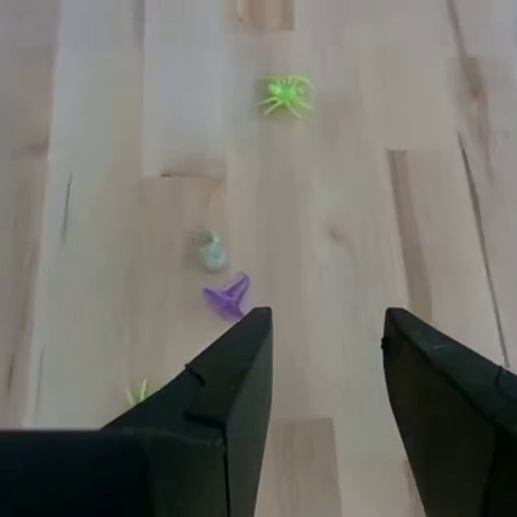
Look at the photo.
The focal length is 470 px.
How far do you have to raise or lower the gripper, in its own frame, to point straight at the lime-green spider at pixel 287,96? 4.8 centimetres up
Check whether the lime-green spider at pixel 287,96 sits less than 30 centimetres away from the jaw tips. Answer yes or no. Yes
